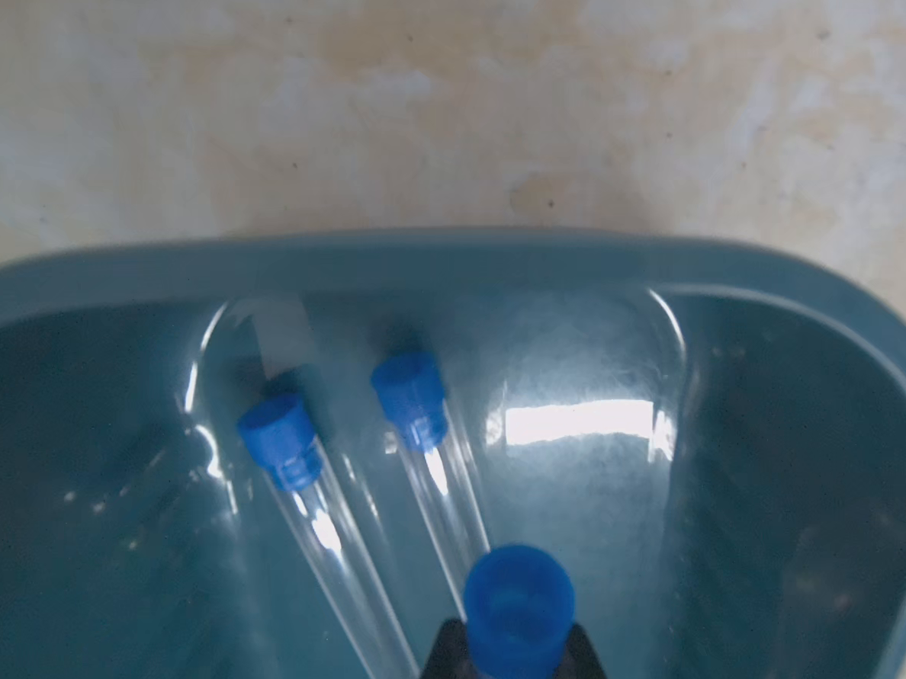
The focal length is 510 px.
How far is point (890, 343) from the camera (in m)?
0.062
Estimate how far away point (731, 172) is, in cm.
11.7
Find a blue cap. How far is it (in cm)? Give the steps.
Position in the image: (516, 591)
Edges: (464, 609), (572, 623)
Apparent size = √((572 − 464)² + (623 − 609)²) = 109 px
True size ≈ 1.6 cm
Depth = focal length × true size ÷ apparent size = 510 × 1.6 ÷ 109 = 7.5 cm
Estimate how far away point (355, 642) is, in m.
0.161
